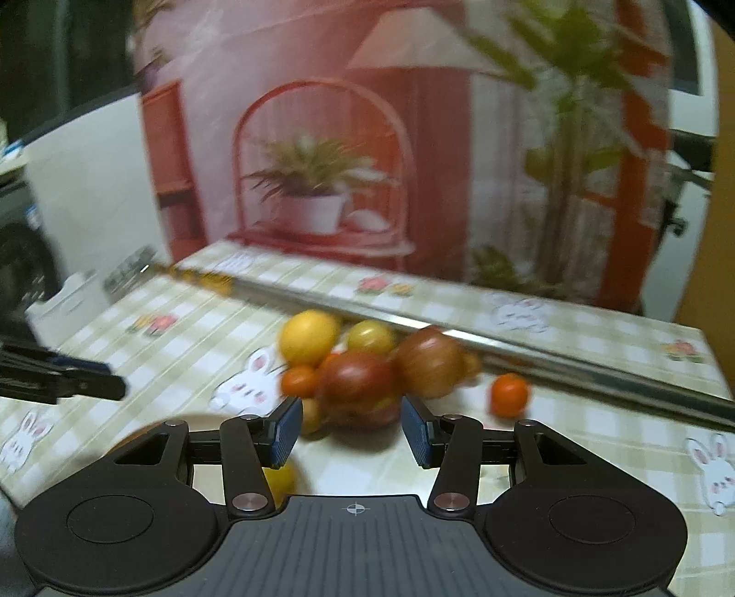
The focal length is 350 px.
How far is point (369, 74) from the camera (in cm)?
55.1
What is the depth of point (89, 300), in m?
1.090
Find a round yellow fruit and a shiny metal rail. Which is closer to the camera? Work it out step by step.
Round yellow fruit: pixel (310, 334), depth ≈ 34.7 cm
Shiny metal rail: pixel (619, 386), depth ≈ 27.3 cm
Depths: 27.3 < 34.7
Closer to the camera: shiny metal rail
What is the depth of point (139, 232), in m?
1.263
